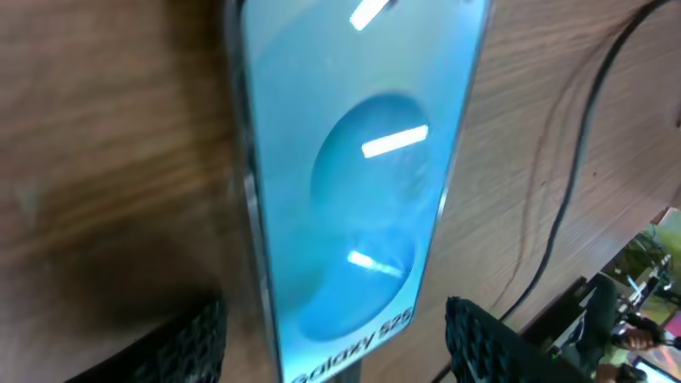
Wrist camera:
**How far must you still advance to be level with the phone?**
0.3in

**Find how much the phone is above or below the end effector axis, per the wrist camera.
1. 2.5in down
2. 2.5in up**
2. 2.5in up

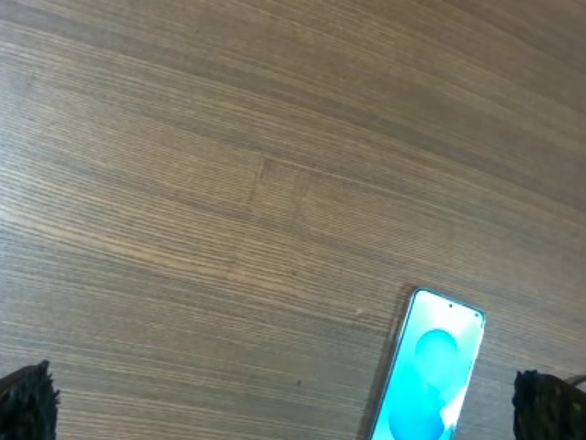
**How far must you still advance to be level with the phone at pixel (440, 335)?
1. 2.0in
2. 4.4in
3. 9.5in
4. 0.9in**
3. 9.5in

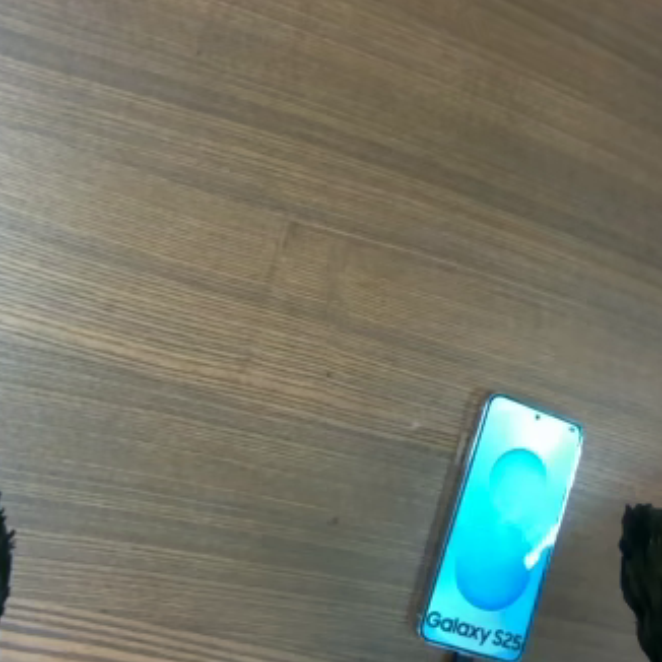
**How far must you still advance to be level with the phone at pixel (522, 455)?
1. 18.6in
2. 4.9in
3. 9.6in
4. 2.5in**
3. 9.6in

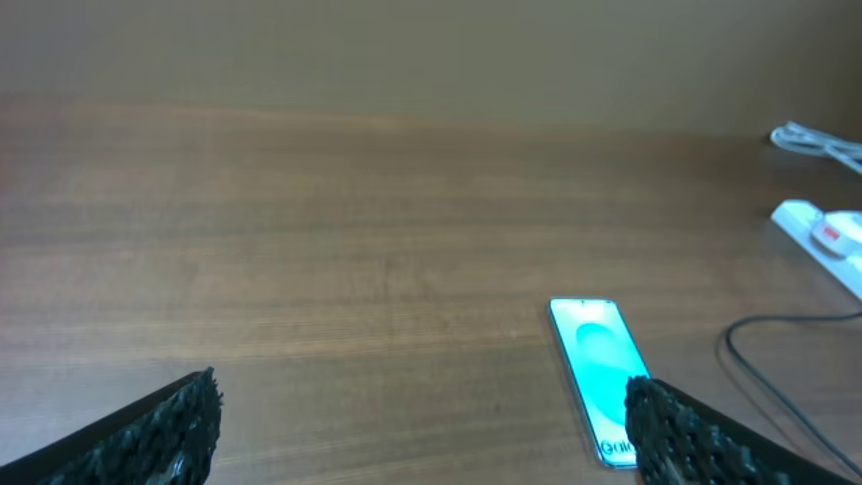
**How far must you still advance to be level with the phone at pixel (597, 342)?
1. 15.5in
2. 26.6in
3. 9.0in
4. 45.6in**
3. 9.0in

